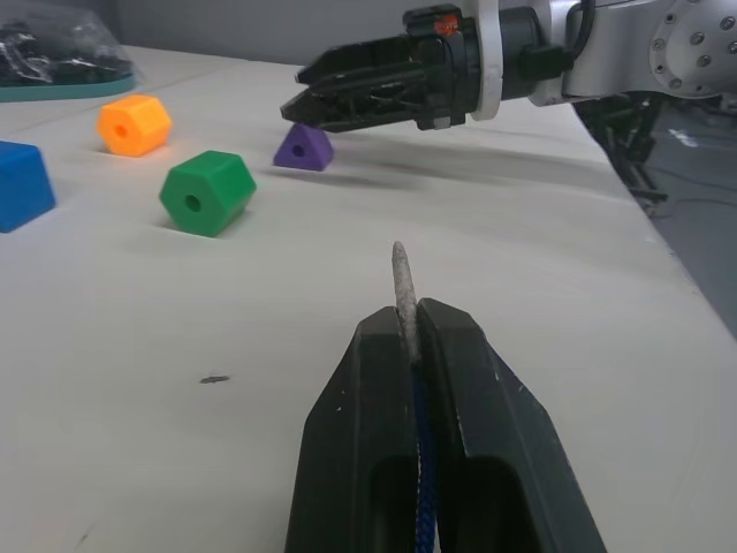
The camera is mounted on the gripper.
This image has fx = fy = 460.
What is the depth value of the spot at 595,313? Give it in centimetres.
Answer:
The camera is 17.2 centimetres from the spot at 595,313.
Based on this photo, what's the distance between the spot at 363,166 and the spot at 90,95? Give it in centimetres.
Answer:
Straight line: 26.9 centimetres.
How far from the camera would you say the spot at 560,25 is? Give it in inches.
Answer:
Roughly 9.3 inches from the viewpoint.
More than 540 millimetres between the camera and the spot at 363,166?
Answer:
No.
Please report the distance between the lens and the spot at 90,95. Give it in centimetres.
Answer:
Looks like 38.3 centimetres.
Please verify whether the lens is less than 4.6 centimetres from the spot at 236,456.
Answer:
No.
